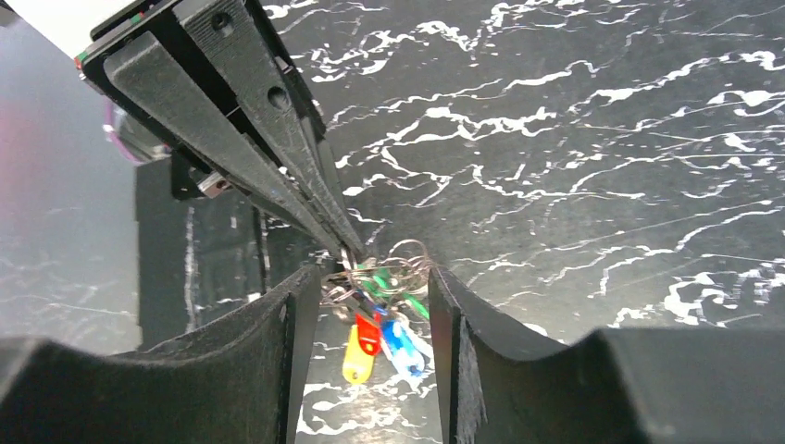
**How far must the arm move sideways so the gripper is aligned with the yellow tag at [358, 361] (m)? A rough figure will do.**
With respect to the gripper tips, the lateral displacement of the yellow tag at [358, 361] is 0.02 m left.

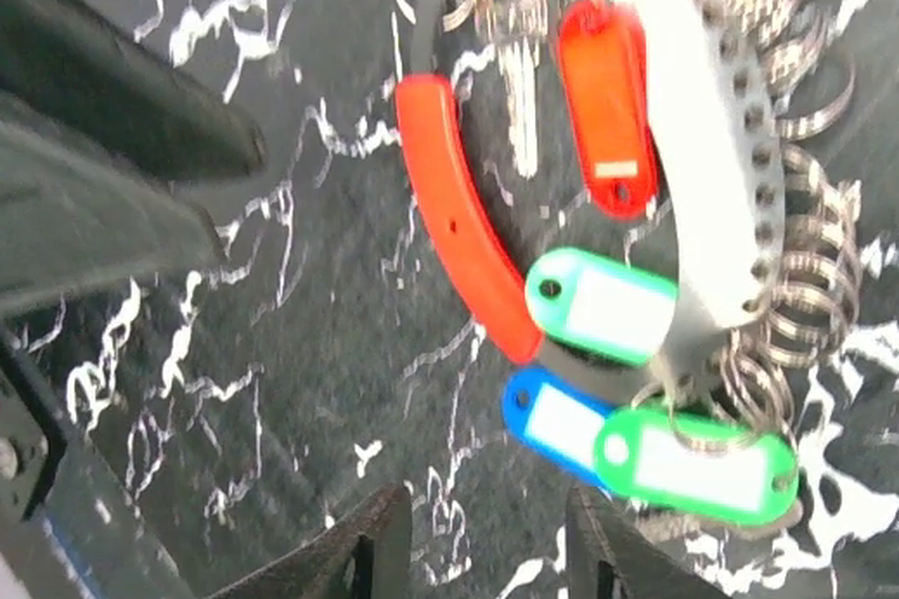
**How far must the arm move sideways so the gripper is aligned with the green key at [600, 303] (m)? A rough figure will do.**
With respect to the gripper tips, the lateral displacement of the green key at [600, 303] is 0.03 m right.

